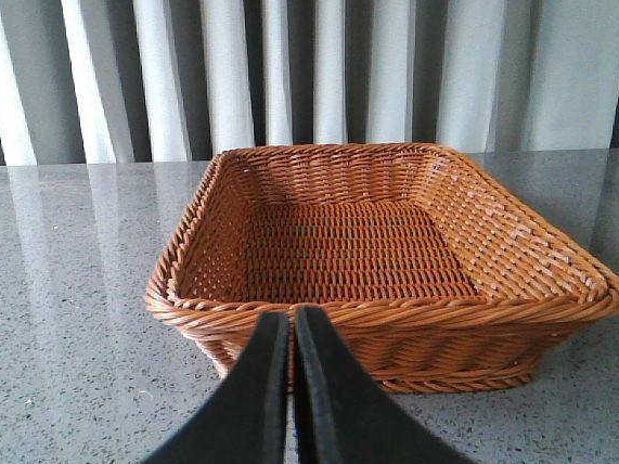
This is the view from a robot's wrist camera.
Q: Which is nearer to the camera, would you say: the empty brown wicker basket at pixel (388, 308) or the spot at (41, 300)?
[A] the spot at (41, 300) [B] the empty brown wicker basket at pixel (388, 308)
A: [B]
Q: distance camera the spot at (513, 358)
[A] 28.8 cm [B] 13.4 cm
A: [A]
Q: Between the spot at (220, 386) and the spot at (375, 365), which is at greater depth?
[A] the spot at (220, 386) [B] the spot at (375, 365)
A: [B]
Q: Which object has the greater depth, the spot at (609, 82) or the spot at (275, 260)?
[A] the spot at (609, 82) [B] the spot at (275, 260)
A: [A]
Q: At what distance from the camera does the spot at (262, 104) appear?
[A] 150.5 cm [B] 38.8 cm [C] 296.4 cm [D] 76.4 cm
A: [D]
